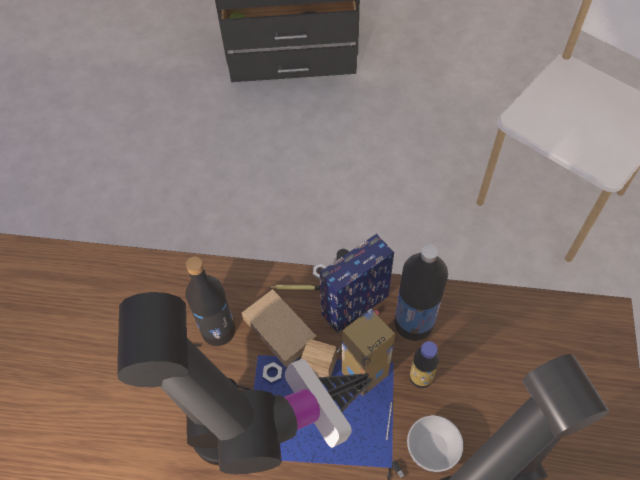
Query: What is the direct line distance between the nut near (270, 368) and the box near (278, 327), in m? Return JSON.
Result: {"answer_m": 0.09}
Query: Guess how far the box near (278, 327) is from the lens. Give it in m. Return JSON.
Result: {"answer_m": 1.48}
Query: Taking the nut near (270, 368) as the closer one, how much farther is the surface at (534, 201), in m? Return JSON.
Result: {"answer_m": 1.13}
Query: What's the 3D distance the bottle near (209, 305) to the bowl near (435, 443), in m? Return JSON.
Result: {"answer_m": 0.53}
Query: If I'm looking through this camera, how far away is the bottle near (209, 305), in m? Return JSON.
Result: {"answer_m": 1.34}
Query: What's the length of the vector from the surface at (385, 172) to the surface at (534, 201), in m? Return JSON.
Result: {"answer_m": 0.58}
